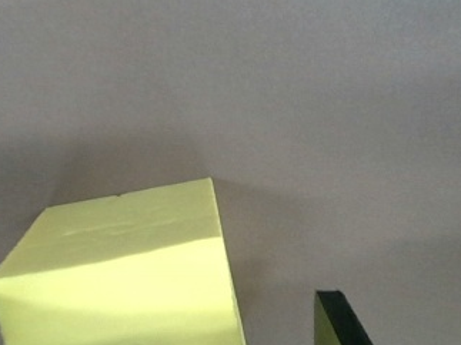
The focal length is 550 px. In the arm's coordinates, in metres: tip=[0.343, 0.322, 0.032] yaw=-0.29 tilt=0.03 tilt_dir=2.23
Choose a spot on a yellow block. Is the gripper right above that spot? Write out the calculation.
Yellow block: pixel (117, 314)
Going straight down, the gripper lands at: (152, 302)
Gap right in the image ≈ -0.007 m
Gap up in the image ≈ 0.008 m (measured parallel to the ground, though from here the point appears below the landing spot)
Image right, in the arm's axes = (cos(yaw), sin(yaw)) = (cos(-0.29), sin(-0.29)) = (0.958, -0.286)
Image up, in the arm's axes = (-sin(yaw), cos(yaw)) = (0.286, 0.958)
Move = gap right × image right + gap up × image up = -0.007 × (0.958, -0.286) + 0.008 × (0.286, 0.958) = (-0.004, 0.010) m
New position = tip + move = (0.343, 0.322) + (-0.004, 0.010) = (0.339, 0.332) m
Distance to move = √((-0.004)² + 0.010²) = 0.011 m
Lined up (within 0.02 m)? 0.011 < 0.02, so yes
